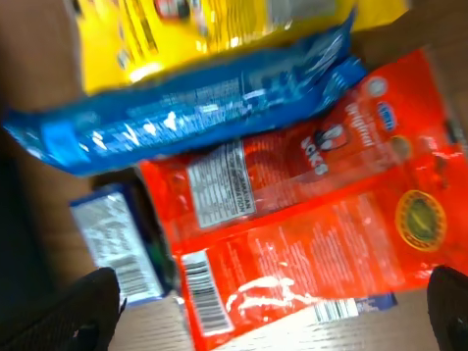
Determine whether the red packet at (321, 225) is within 8.5 cm of the end-effector fingertips.
Yes
How distant is the blue packet at (193, 108) from the gripper fingertips in cm?
Around 9 cm
